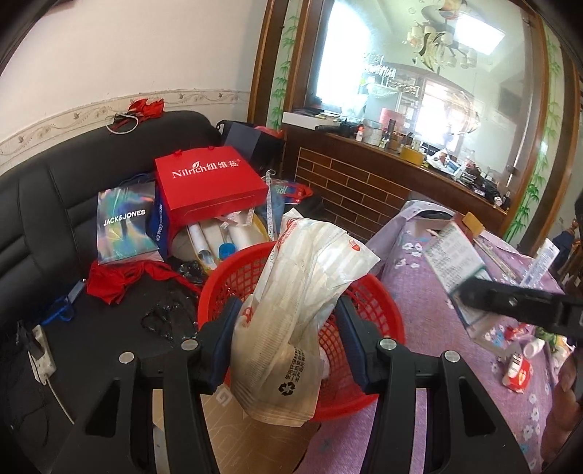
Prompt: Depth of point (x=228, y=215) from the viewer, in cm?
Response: 72.9 cm

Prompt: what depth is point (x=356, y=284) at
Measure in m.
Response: 0.268 m

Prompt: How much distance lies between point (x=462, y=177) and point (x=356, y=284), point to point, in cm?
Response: 87.5 cm

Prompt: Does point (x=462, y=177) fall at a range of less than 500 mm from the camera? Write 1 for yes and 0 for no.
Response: 0

